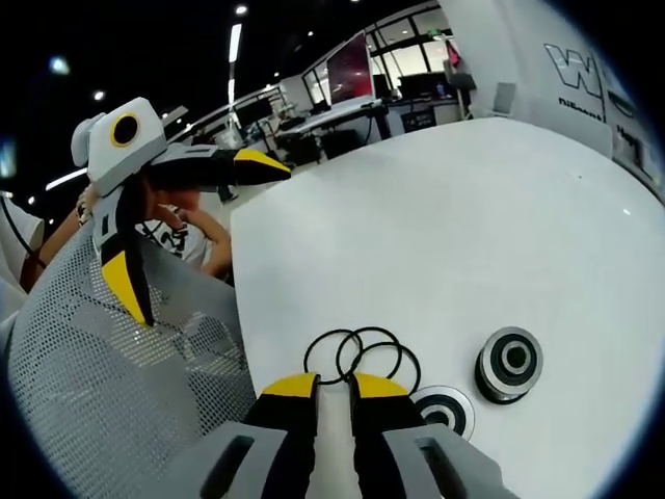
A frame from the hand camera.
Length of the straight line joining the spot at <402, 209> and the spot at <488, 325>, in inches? It's about 6.7 in.
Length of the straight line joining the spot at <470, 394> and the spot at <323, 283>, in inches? It's about 5.9 in.
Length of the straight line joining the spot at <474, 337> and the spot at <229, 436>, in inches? It's about 5.6 in.
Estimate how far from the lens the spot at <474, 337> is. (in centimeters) 11.8 cm, roughly.
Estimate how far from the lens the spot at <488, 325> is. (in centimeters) I'd estimate 11.9 cm.
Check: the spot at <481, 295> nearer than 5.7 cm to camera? No
